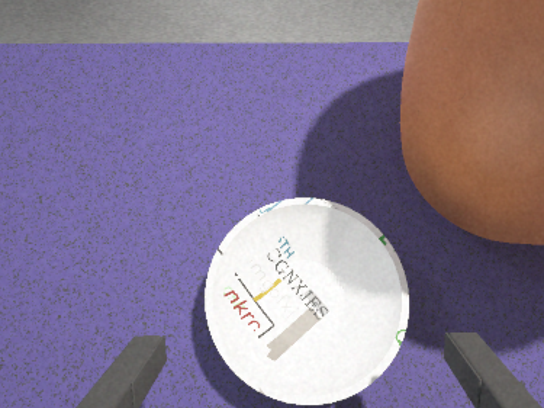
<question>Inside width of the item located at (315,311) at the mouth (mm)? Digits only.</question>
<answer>86</answer>
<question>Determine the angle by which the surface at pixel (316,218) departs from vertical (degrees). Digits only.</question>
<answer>35</answer>
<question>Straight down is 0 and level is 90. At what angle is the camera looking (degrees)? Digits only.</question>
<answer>24</answer>
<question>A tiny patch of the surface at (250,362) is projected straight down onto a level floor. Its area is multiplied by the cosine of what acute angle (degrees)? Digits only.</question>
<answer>56</answer>
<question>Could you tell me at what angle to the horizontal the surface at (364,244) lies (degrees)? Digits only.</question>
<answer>55</answer>
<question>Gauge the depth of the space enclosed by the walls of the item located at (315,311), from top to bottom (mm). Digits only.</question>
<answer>26</answer>
